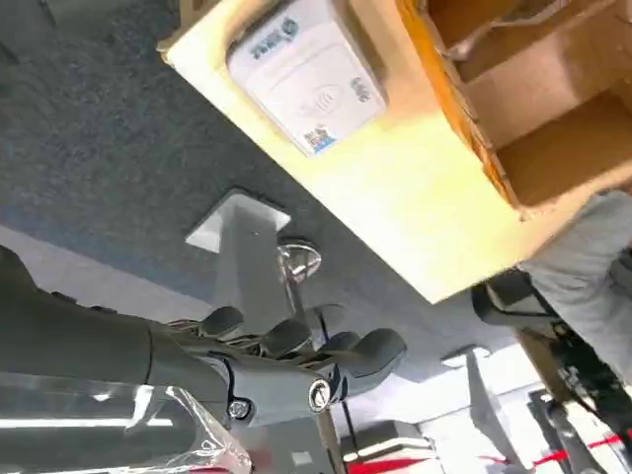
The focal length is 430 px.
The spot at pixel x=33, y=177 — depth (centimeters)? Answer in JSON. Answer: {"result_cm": 118.3}
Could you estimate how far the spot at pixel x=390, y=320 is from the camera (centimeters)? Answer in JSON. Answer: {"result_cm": 261.6}
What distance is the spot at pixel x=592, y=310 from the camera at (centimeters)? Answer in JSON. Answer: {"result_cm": 66.5}
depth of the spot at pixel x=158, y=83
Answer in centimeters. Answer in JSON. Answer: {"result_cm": 107.4}
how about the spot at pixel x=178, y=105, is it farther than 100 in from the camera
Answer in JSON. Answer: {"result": false}
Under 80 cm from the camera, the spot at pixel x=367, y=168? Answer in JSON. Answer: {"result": true}
